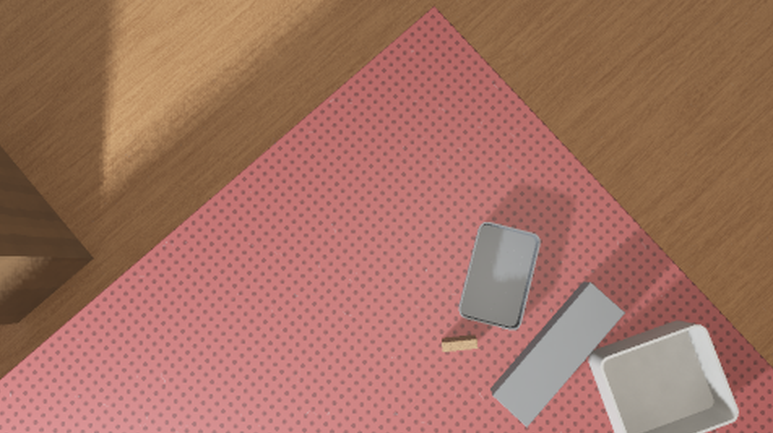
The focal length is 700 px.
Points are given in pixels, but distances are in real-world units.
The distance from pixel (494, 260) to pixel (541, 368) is 188 millimetres.
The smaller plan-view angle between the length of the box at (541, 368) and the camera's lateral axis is 47°.
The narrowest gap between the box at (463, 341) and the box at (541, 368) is 64 millimetres.
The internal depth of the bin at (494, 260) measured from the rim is 42 millimetres.
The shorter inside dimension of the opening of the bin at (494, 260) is 95 millimetres.
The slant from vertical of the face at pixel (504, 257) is 90°.
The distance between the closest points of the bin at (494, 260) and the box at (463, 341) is 23 millimetres.
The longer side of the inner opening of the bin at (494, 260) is 151 millimetres.
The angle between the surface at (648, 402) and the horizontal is 0°.
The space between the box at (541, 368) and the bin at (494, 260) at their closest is 34 millimetres.
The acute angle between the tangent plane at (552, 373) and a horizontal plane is 0°.
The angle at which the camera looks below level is 83°.
